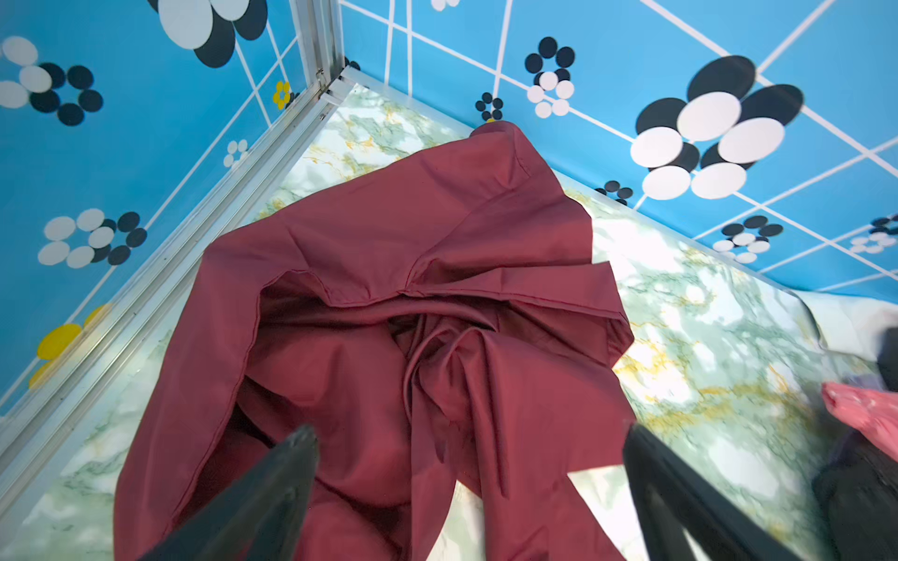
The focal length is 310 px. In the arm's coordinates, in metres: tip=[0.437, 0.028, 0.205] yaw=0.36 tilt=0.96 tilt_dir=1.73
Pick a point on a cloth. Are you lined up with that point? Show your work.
Cloth: pixel (388, 253)
Spot straight below the gripper: (409, 438)
Offset right in the image ≈ -0.024 m
Offset up in the image ≈ 0.126 m
Image right, in the arm's axes = (cos(yaw), sin(yaw)) = (cos(0.36), sin(0.36)) = (0.936, 0.352)
Image up, in the arm's axes = (-sin(yaw), cos(yaw)) = (-0.352, 0.936)
Move = offset right * image right + offset up * image up = -0.024 * (0.936, 0.352) + 0.126 * (-0.352, 0.936) = (-0.067, 0.109) m
Target = tip + move = (0.437, 0.028) + (-0.067, 0.109) = (0.370, 0.137) m
Length of the move = sqrt((-0.067)^2 + 0.109^2) = 0.128 m
Lined up (within 0.02 m)? 0.128 >= 0.02, so no
